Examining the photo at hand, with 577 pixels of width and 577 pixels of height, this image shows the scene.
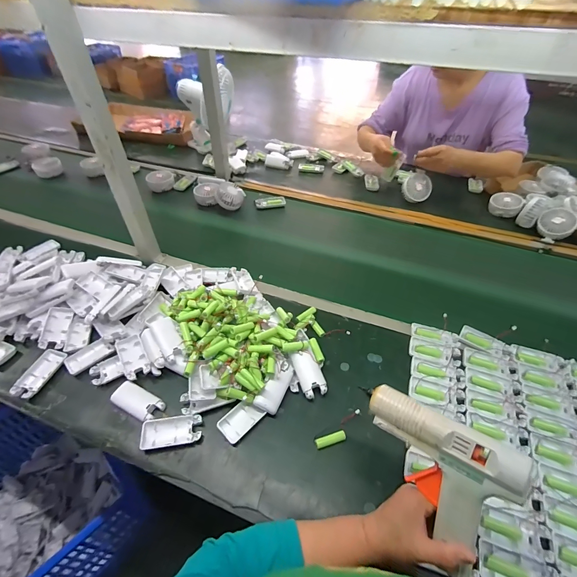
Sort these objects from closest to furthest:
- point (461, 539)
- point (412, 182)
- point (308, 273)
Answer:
point (461, 539), point (412, 182), point (308, 273)

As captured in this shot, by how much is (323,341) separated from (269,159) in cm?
86.2

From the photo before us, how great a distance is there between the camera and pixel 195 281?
0.772 m

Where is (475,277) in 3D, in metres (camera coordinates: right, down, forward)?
(0.633, -0.039, 1.078)

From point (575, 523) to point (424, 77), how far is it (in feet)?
4.182

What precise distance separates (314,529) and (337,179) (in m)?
1.106

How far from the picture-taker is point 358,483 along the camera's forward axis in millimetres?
499

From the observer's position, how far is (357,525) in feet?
1.317

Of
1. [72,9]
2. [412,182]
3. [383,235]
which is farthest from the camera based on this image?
[383,235]

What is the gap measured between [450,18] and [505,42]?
71mm

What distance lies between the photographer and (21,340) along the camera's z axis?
2.192ft

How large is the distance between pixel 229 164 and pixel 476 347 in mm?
983

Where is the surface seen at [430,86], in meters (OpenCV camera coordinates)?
(0.503, -0.718, 1.129)

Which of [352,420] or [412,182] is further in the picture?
[412,182]

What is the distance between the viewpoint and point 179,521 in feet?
3.884

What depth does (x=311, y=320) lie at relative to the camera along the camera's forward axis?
0.685 meters

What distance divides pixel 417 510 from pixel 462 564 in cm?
6.0

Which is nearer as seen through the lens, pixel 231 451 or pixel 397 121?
pixel 231 451

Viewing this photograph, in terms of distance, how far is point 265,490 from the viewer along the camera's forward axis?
48.2 centimetres

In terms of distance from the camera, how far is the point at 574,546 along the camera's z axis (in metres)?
0.436

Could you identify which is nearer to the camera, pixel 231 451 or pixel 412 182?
pixel 231 451

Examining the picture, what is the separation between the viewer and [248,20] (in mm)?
435

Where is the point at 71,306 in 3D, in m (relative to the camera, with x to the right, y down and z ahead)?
(-0.482, 0.039, 0.706)
